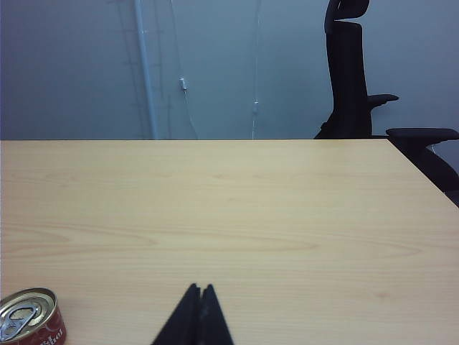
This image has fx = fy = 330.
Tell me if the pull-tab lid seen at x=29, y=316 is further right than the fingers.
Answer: no
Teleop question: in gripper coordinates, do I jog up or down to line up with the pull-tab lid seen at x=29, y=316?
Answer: down
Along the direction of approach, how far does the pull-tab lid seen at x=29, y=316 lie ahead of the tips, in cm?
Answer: 9.5 centimetres
